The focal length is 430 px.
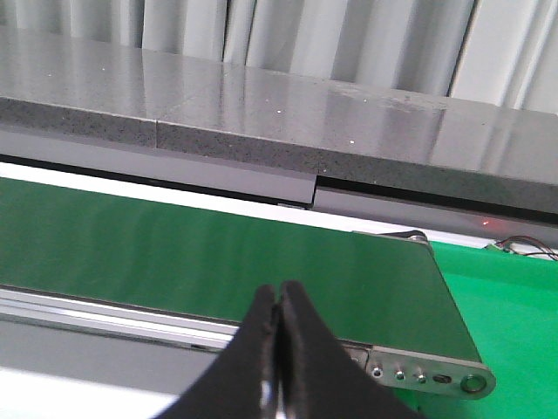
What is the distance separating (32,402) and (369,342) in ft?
0.742

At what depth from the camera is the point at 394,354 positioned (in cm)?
27.3

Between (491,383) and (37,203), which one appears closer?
(491,383)

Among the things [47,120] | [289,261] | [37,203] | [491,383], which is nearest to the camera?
[491,383]

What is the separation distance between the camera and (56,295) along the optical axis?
0.282 meters

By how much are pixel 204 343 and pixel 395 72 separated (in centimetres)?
93.8

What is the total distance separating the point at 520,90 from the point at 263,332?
1177mm

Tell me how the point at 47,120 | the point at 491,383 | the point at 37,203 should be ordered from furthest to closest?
the point at 47,120 > the point at 37,203 > the point at 491,383

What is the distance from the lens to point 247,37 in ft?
3.537

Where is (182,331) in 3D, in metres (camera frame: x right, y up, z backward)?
(-0.061, -0.086, -0.282)

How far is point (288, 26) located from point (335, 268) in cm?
88.1

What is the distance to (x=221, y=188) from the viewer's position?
606 mm

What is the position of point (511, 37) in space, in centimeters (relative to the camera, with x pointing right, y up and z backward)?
(55.0, 37.7, -101.3)

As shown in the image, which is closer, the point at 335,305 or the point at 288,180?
the point at 335,305

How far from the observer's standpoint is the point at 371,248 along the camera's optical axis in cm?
38.7

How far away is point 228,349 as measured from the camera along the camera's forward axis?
0.081m

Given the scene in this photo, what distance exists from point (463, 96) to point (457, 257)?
726 millimetres

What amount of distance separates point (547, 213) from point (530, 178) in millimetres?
64

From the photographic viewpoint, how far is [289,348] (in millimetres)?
85

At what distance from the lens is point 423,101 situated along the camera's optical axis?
0.979m

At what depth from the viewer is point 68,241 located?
0.336 meters

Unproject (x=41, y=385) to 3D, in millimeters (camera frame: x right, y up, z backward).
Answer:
(-163, -129, -300)

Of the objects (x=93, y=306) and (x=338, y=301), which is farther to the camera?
(x=338, y=301)
